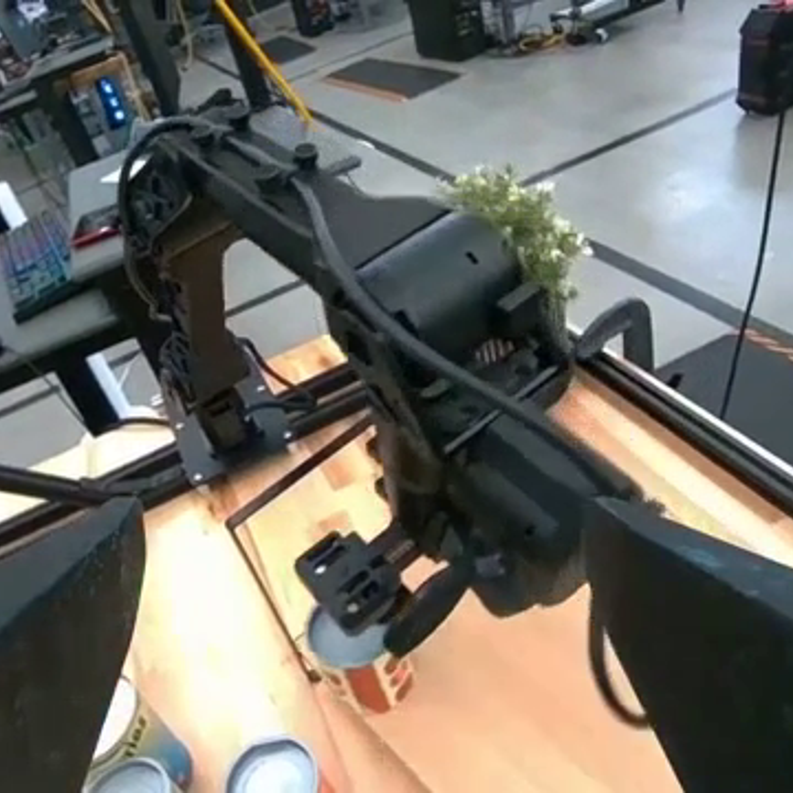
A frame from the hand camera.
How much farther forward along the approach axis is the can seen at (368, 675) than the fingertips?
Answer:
Around 11.2 in forward.
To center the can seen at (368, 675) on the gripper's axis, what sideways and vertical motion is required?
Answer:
It's 1.2 in right and 11.2 in down in the gripper's frame.
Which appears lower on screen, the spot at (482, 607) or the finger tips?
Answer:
The spot at (482, 607) is lower in the picture.
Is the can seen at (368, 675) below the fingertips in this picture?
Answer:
Yes.
